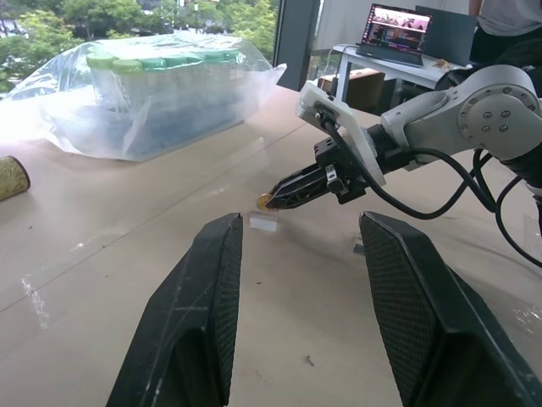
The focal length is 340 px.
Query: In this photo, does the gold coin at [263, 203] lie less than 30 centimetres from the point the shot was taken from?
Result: no
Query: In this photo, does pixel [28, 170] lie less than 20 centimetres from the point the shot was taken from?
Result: no
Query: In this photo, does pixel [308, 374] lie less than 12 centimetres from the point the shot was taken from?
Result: no
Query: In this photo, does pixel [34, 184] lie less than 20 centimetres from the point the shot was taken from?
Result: no
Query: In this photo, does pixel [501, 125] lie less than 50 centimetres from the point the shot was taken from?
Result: yes
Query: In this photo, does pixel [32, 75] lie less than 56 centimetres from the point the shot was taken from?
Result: yes
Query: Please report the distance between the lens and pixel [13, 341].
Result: Pixel [13, 341] lies at roughly 22.3 centimetres from the camera.
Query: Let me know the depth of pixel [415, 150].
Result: Pixel [415, 150] lies at roughly 28.8 centimetres from the camera.
